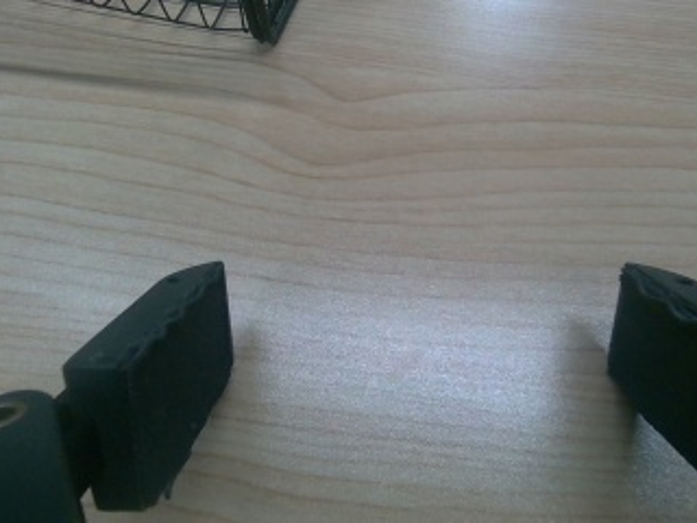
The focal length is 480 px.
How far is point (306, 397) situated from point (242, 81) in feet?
0.322

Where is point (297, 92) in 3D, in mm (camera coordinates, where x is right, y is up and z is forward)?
(-15, 51, 144)

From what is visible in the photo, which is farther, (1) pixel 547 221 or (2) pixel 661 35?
(2) pixel 661 35

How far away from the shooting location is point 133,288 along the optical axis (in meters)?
0.118

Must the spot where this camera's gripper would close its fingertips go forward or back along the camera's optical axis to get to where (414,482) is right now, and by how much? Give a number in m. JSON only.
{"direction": "back", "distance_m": 0.017}

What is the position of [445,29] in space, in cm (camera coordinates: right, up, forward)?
(3.2, 7.6, 15.4)

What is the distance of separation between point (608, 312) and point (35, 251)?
142 millimetres

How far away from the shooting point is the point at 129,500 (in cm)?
6.5

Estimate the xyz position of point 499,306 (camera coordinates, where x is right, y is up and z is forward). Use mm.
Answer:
(36, -11, 110)

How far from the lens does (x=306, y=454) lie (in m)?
0.099

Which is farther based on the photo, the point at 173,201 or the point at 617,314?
the point at 173,201

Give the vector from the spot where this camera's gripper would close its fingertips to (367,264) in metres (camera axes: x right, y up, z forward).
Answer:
(-0.012, 0.006, 0.005)

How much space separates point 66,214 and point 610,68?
0.164 m

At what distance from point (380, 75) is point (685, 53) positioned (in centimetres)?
9.8

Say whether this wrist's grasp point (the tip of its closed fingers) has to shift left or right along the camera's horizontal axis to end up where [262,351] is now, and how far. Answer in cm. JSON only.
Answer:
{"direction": "left", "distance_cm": 3.6}

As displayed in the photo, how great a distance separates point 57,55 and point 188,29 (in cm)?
4.2

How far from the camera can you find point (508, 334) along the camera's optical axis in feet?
0.350

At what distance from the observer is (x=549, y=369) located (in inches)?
4.04

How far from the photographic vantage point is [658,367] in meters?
0.073

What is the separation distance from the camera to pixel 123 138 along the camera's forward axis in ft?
0.458

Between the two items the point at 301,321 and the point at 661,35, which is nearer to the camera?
the point at 301,321

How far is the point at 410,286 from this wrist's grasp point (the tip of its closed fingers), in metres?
0.003

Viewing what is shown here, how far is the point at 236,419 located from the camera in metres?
0.103

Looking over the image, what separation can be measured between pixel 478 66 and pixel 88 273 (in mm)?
125

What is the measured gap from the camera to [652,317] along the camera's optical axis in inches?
2.91

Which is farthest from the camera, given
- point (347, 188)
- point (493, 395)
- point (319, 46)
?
point (319, 46)

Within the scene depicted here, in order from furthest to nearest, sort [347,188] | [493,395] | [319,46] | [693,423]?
[319,46] > [347,188] > [493,395] > [693,423]
